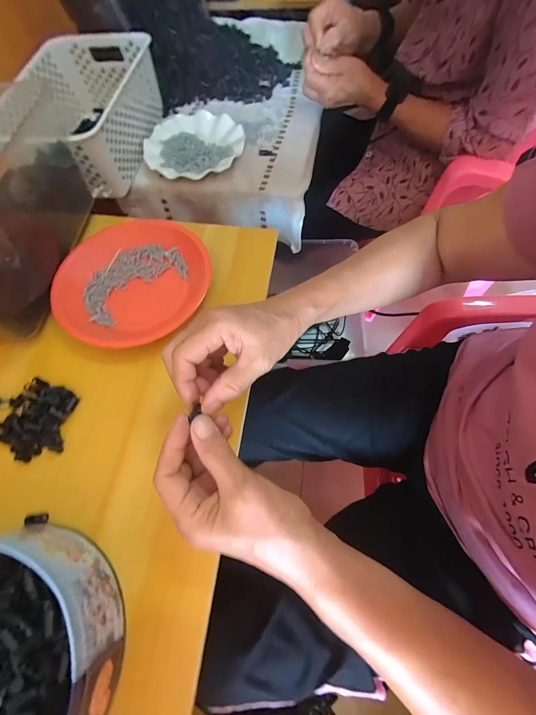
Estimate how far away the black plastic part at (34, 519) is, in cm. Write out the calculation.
Endpoints: (23, 521), (49, 517)
Actual size ≈ 2.4 cm
Size in pixels = √((49 - 23)² + (521 - 517)²) = 26 px
Focal length ≈ 300 px
Distance = focal length × actual size / size in pixels = 300 × 2.4 / 26 = 27.7 cm
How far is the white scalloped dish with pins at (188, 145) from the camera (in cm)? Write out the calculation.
Endpoints: (143, 155), (244, 136)
Actual size ≈ 19.7 cm
Size in pixels = √((244 - 143)² + (155 - 136)²) = 103 px
Distance = focal length × actual size / size in pixels = 300 × 19.7 / 103 = 57.4 cm
